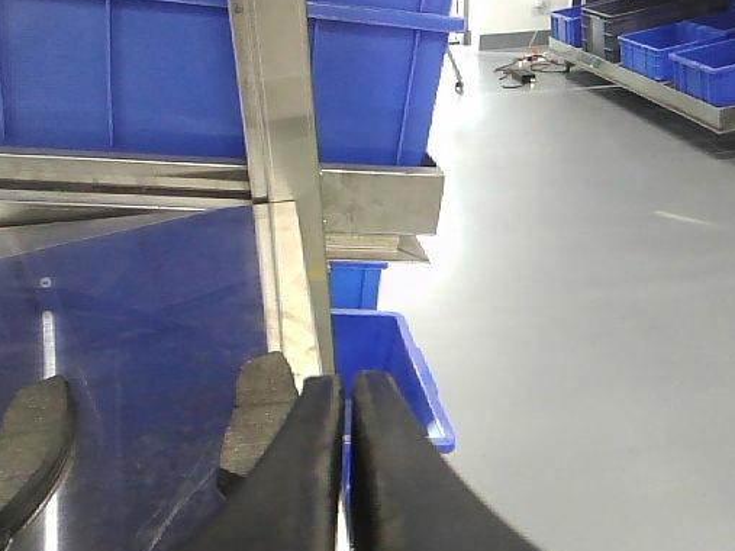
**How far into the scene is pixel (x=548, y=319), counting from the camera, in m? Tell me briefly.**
Pixel (x=548, y=319) lies at roughly 1.978 m from the camera.

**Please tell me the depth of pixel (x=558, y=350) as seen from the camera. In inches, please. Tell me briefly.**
Pixel (x=558, y=350) has a depth from the camera of 72.8 in.

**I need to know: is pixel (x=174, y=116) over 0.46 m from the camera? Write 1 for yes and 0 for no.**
1

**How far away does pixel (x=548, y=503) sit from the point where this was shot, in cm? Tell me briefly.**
The camera sees pixel (x=548, y=503) at a depth of 140.6 cm.

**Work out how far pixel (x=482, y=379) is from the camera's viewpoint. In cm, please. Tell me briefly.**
The distance between the lens and pixel (x=482, y=379) is 175.3 cm.

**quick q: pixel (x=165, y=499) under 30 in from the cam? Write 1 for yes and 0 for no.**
1

